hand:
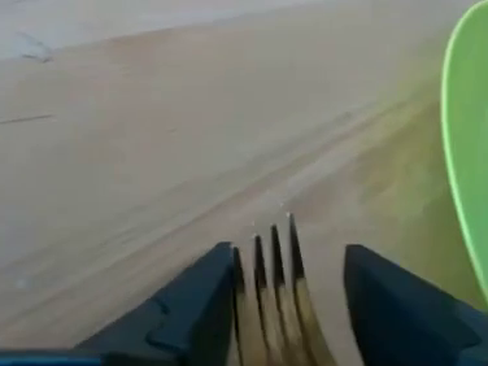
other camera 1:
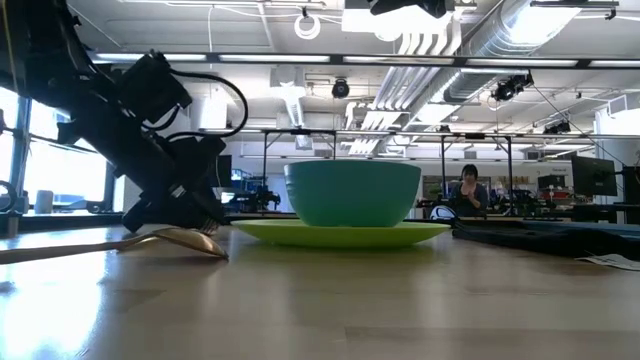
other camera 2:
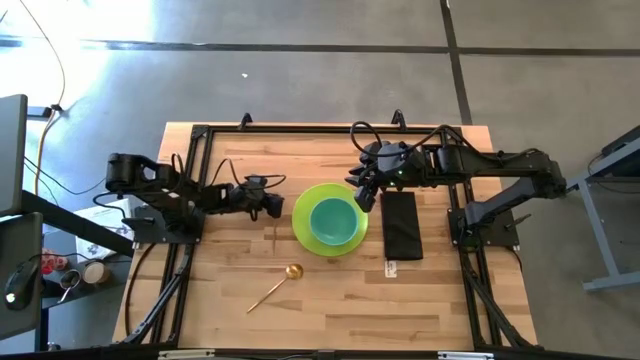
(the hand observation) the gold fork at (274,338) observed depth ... 98 mm
